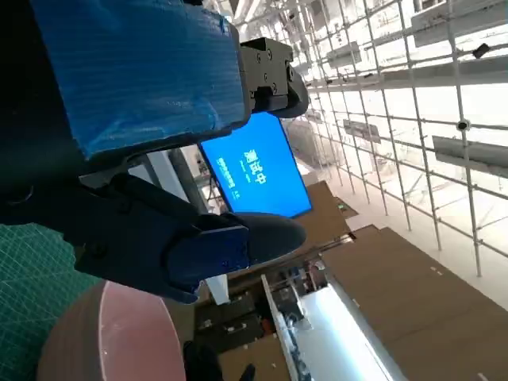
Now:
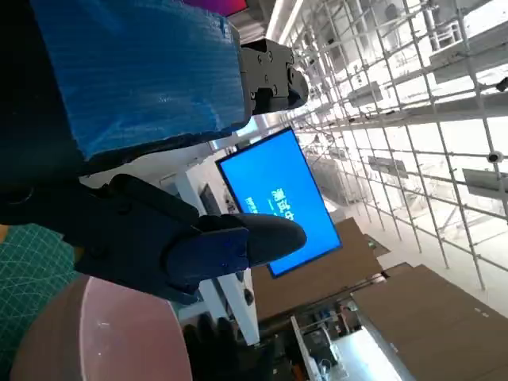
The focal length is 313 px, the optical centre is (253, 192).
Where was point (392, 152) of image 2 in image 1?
[367, 116]
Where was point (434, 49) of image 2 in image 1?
[416, 10]
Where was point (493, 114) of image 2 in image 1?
[466, 82]
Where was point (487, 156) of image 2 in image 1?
[457, 124]
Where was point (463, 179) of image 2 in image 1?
[432, 146]
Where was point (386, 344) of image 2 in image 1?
[349, 300]
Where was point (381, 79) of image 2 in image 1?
[361, 39]
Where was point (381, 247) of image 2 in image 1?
[350, 209]
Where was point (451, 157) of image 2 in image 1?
[423, 124]
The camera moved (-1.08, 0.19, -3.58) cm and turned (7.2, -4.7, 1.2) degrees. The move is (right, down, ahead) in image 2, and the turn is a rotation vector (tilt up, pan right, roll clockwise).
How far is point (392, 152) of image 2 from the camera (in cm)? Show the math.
Same point in image 1: (367, 116)
Lens distortion: small
Without the rotation = (367, 116) rotated by (-7.2, 4.7, -1.2) degrees = (393, 152)
Disparity in x = 393 - 392 = 1 px, too small to triangulate
Depth by eye ~ 439.6 cm
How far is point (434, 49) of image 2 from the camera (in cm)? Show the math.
Same point in image 1: (416, 10)
Lens distortion: small
Without the rotation = (416, 10) rotated by (-7.2, 4.7, -1.2) degrees = (435, 49)
Disparity in x = 435 - 434 = 1 px, too small to triangulate
Depth by eye ~ 296.2 cm
